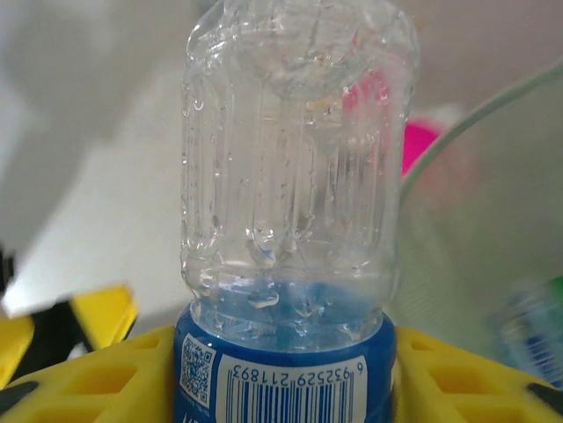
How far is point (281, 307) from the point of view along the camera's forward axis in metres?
0.065

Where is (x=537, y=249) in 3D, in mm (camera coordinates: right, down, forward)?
(250, 35, 335)

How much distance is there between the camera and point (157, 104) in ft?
2.232

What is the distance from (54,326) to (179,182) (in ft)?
1.549

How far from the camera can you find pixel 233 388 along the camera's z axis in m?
0.061

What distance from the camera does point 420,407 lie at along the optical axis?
0.070 m

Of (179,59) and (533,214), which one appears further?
(179,59)

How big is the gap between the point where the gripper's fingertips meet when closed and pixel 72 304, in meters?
0.267

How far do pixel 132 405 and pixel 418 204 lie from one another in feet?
0.802

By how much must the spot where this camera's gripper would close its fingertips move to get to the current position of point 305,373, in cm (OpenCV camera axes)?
(0.4, -0.8, -3.3)

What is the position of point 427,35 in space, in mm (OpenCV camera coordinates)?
(203, -249, 479)

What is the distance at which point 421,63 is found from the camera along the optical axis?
52.4 centimetres

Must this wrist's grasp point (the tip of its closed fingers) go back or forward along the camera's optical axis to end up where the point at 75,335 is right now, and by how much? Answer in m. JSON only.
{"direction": "forward", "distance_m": 0.190}

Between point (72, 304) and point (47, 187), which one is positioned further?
point (47, 187)

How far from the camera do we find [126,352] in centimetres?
7.6

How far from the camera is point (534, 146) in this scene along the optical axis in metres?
0.281

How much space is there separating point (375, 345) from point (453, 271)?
0.810ft

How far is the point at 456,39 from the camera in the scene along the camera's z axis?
457 millimetres

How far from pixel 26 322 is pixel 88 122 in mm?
524

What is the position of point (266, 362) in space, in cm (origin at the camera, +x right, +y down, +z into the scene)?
(-0.3, 2.6, 6.0)

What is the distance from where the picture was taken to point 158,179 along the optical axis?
70.1cm

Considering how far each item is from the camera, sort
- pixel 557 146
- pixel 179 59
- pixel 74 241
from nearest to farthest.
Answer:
pixel 557 146 → pixel 74 241 → pixel 179 59

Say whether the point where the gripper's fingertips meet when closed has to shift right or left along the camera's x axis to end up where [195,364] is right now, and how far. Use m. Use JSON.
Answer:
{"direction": "left", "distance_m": 0.017}

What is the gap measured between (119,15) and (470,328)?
726 millimetres

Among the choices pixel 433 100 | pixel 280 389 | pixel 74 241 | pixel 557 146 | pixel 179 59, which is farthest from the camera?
pixel 179 59

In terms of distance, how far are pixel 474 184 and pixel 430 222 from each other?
61 millimetres

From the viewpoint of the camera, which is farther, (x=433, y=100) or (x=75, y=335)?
(x=433, y=100)
